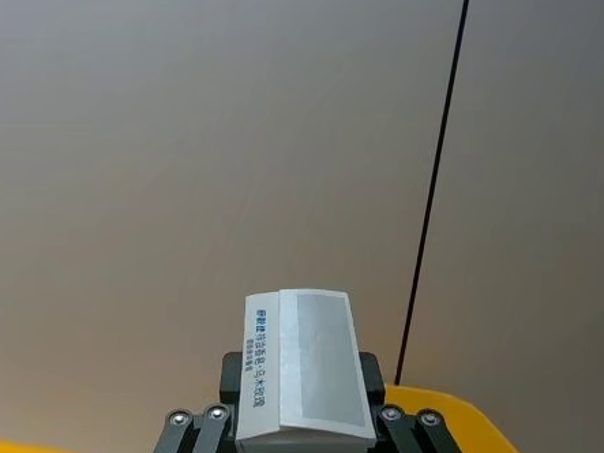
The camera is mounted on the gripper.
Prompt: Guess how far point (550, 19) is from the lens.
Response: 42.5 centimeters

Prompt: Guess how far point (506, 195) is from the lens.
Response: 44.1 centimeters

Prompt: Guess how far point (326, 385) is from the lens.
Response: 14.8 centimeters

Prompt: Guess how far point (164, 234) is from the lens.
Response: 42.7 centimeters

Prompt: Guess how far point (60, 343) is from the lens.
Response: 43.3 centimeters

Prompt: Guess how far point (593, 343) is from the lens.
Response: 46.0 centimeters

